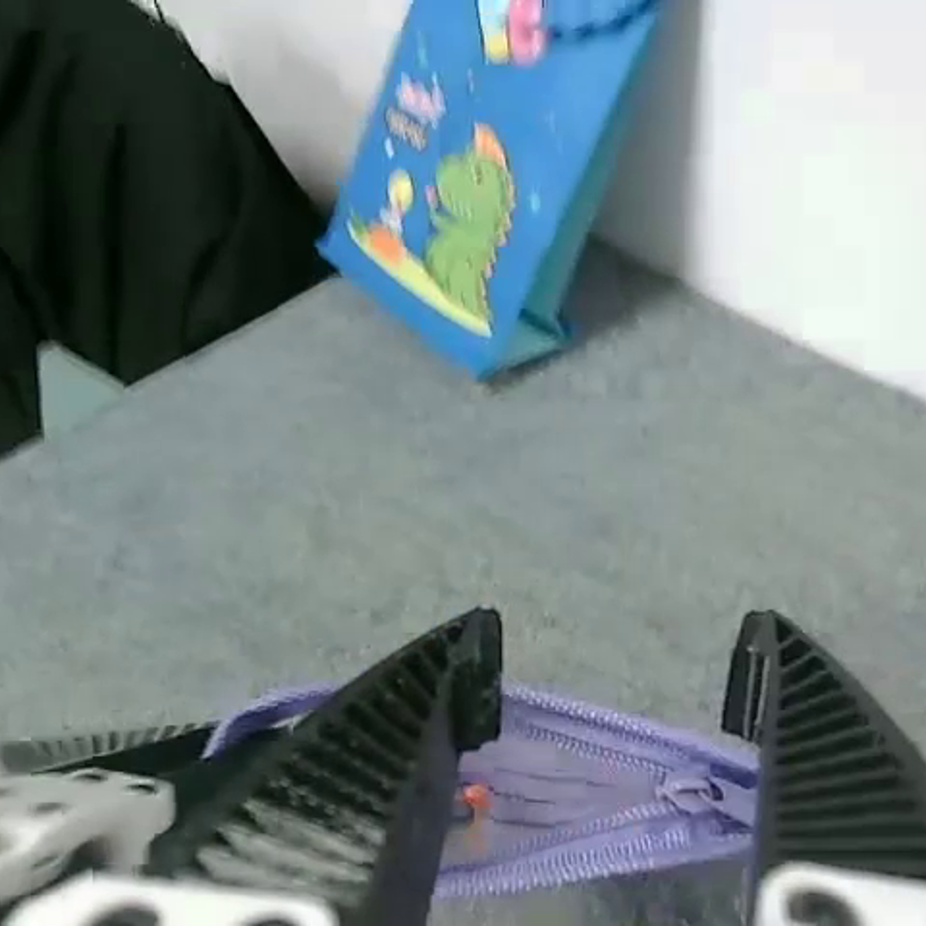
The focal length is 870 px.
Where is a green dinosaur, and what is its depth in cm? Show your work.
Location: (500, 174)
Opposite edges: (459, 301), (482, 139)
Size in pixels = sqrt((482 - 459)^2 + (301 - 139)^2) = 164 px
Physical size: about 9.9 cm
Distance from the camera = focal length * physical size / size in pixels = 870 * 9.9 / 164 = 52.5 cm
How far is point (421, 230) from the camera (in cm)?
56.1
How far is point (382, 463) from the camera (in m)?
0.504
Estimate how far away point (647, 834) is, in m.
0.182
